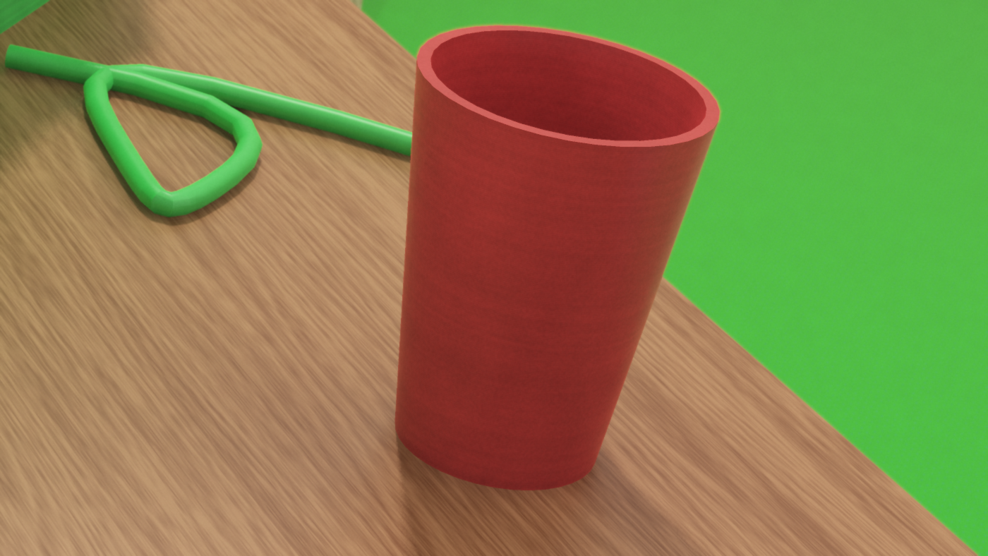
What's the z-distance of the cup at pixel (535,243) from the camera in m? Number only. -> 0.62
What's the z-distance of the point at (612,25) from the camera in m? Number only. -> 3.32
What's the z-distance of the point at (679,316) from the camera in m? Number only. -> 0.75
What's the z-distance of the point at (473,414) from the camera in m? Number only. -> 0.64
